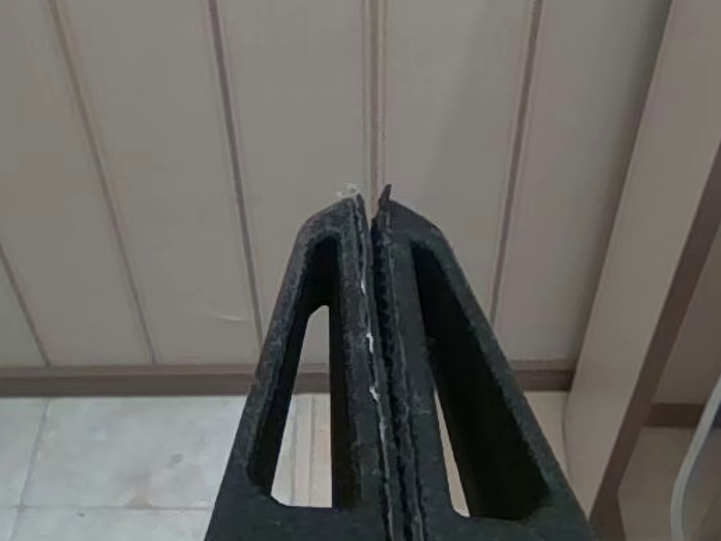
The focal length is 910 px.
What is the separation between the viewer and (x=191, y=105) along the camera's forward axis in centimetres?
69.4

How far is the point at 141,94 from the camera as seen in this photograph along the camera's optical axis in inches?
26.91

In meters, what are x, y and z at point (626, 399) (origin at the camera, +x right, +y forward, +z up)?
(0.213, 0.751, -0.105)

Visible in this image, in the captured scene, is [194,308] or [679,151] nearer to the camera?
[679,151]

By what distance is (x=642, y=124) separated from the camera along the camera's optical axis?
27.43 inches

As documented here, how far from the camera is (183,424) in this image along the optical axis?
924 mm

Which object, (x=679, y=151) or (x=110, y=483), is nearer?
(x=679, y=151)

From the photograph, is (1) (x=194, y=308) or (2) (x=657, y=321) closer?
(2) (x=657, y=321)

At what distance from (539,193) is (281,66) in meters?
0.245

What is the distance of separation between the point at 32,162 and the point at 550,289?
0.475m

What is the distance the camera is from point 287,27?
2.130ft

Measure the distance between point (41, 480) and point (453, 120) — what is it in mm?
527

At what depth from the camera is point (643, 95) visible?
0.702 metres

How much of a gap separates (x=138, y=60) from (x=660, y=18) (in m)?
0.376

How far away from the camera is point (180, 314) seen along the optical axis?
0.871 meters

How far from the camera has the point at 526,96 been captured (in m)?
0.699

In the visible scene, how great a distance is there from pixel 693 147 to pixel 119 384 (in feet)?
2.002

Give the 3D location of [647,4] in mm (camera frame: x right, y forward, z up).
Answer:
(198, 646, 185)

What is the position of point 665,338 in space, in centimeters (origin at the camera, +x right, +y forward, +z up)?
(22.2, 68.5, -5.0)

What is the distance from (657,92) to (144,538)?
0.586 meters

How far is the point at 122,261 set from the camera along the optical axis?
0.814 metres
